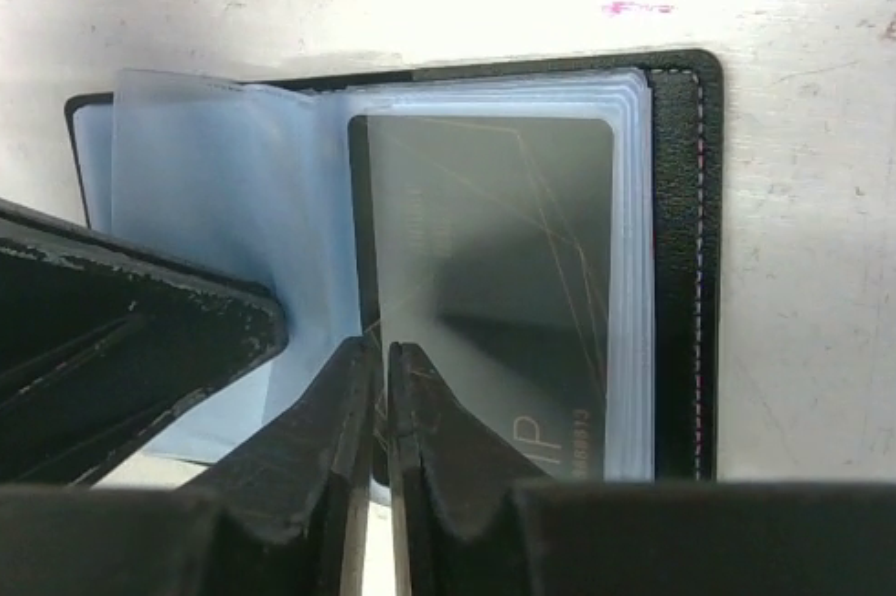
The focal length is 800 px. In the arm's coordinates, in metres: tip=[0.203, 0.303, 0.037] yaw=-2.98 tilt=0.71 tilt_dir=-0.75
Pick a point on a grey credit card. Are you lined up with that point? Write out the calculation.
Grey credit card: pixel (483, 187)
Spot straight below the gripper: (427, 315)
Offset right in the picture ≈ 0.011 m
Offset up in the picture ≈ 0.029 m
Picture right, in the arm's axes = (cos(yaw), sin(yaw)) = (cos(-2.98), sin(-2.98)) = (-0.987, -0.161)
Picture up, in the arm's axes = (-sin(yaw), cos(yaw)) = (0.161, -0.987)
Move = offset right × picture right + offset up × picture up = 0.011 × (-0.987, -0.161) + 0.029 × (0.161, -0.987) = (-0.006, -0.030) m
New position = tip + move = (0.203, 0.303) + (-0.006, -0.030) = (0.197, 0.273) m
Distance to move = √((-0.006)² + (-0.030)²) = 0.031 m
Lined up (within 0.02 m)? 0.031 ≥ 0.02, so no
